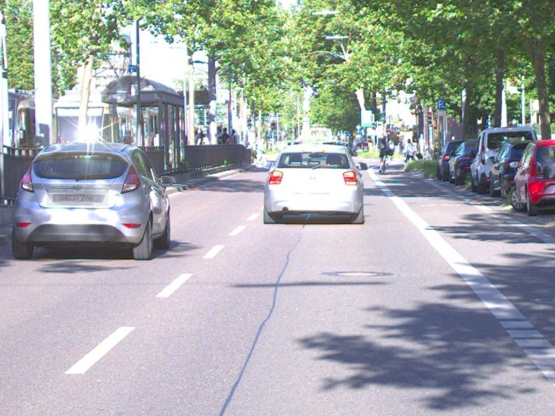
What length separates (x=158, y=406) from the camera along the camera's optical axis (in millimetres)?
10793

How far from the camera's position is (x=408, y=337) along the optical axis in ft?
48.2

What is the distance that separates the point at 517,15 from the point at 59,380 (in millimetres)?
35325

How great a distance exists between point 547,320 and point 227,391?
5.36 meters

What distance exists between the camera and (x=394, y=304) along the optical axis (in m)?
17.3

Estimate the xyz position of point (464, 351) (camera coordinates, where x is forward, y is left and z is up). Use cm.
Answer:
(1369, -132, -101)

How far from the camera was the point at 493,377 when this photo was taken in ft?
40.1

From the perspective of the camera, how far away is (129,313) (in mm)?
16205

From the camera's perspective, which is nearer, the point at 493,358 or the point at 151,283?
the point at 493,358

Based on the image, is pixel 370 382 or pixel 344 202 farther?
pixel 344 202

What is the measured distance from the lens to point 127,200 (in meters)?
22.8

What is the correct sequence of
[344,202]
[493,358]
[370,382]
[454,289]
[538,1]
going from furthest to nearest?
[538,1] → [344,202] → [454,289] → [493,358] → [370,382]

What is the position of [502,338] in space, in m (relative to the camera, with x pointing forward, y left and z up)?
(14.69, -1.70, -0.98)

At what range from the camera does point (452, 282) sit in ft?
64.8

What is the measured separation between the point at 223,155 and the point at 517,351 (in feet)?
212

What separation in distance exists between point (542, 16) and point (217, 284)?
2750cm

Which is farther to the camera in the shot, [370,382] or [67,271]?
[67,271]

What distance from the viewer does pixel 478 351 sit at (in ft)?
44.9

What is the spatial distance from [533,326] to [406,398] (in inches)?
178

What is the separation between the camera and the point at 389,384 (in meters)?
11.8

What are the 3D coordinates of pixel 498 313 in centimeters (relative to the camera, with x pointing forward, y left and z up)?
(1652, -188, -90)

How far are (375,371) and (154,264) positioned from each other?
10.1 m

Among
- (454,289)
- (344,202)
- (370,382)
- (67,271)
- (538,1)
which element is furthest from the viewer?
(538,1)
